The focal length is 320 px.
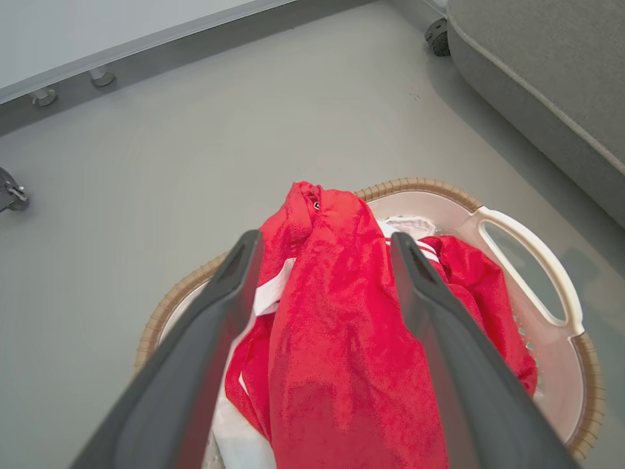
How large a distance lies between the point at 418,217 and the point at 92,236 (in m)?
0.403

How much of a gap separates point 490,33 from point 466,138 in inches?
5.77

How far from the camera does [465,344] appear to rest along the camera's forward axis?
0.068 m

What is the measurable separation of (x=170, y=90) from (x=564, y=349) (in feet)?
1.981

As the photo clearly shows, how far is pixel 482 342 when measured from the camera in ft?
0.223

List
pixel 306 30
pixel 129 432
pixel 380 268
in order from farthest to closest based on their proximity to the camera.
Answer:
pixel 306 30
pixel 380 268
pixel 129 432

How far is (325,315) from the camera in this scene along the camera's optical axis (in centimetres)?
24.4

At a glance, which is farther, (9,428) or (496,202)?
(496,202)

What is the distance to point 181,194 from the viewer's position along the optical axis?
43.7cm

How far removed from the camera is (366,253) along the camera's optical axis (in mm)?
251

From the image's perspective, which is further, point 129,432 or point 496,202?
point 496,202

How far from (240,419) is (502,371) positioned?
0.867 feet

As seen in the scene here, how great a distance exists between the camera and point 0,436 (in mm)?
322

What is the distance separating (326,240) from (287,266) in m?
0.040

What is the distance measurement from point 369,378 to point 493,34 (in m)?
0.419

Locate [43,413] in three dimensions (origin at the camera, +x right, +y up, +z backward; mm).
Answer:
(-285, -191, -332)

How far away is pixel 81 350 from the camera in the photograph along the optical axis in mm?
358

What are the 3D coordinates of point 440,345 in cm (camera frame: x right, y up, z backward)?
(2.9, -2.5, -7.2)

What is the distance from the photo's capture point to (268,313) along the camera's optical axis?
292 mm

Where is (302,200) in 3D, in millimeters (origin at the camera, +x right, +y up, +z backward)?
(-7, 27, -251)

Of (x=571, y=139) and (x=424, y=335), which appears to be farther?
(x=571, y=139)

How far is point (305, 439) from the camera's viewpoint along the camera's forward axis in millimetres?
229

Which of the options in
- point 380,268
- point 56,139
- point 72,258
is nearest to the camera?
point 380,268
